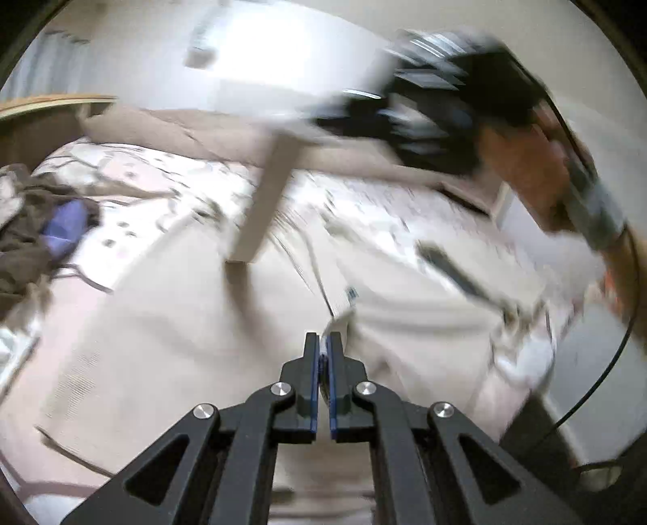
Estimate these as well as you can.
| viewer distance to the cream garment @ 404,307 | 0.385 m |
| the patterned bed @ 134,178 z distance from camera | 0.495 m |
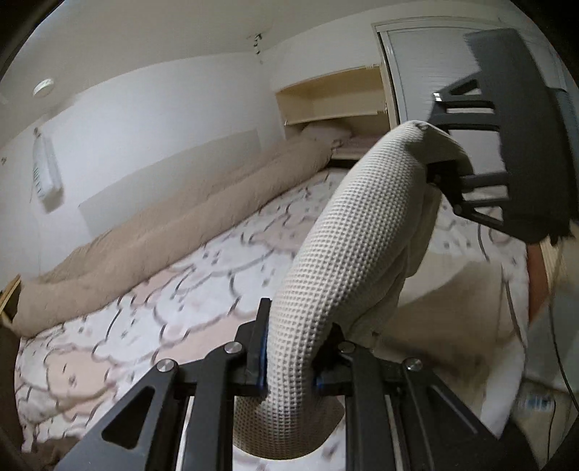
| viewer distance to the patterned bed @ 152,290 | 0.724 m |
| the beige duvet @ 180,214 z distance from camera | 0.915 m |
